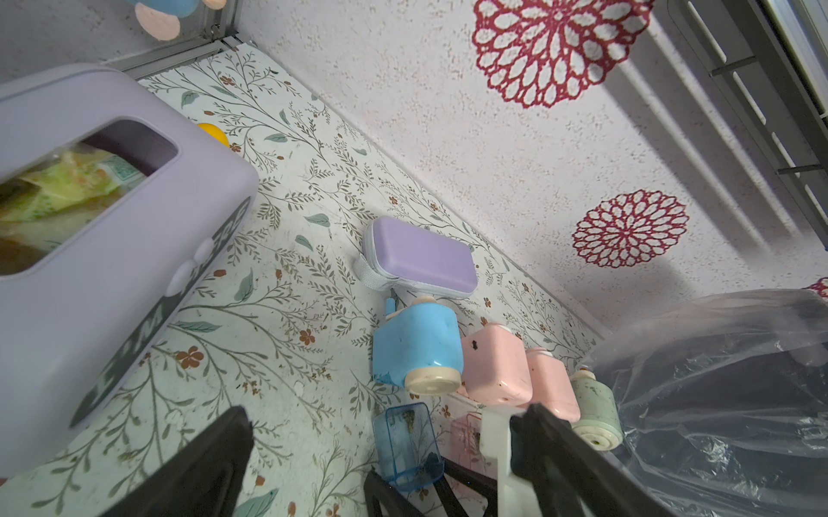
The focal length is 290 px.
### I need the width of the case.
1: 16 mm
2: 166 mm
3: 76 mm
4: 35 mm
3: 76 mm

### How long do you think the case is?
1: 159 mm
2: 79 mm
1: 159 mm

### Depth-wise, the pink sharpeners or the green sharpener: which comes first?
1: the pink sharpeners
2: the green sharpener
1: the pink sharpeners

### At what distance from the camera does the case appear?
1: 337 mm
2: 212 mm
1: 337 mm

